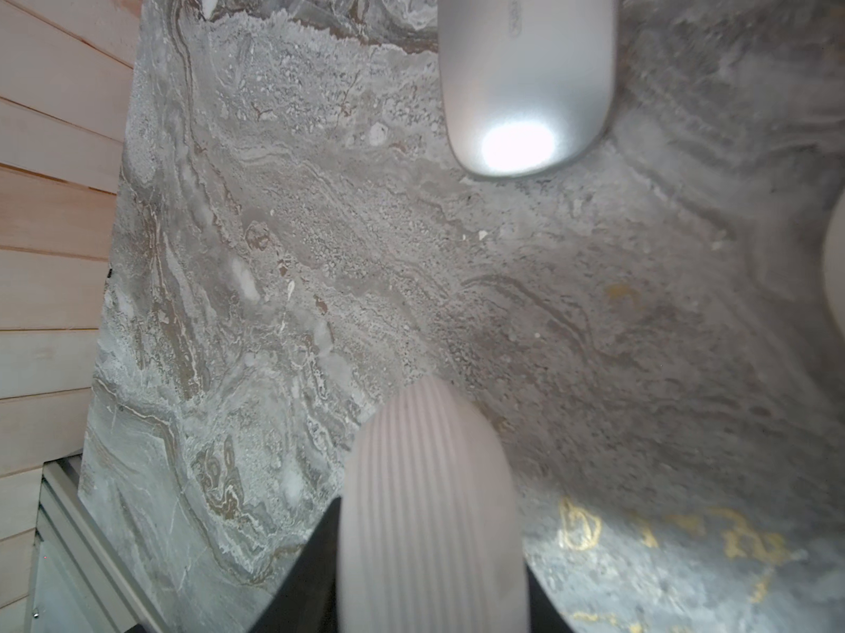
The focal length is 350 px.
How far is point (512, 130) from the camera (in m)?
0.12
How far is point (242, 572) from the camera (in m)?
0.21
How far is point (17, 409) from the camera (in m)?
0.35
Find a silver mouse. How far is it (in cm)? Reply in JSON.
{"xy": [526, 54], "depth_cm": 11.4}
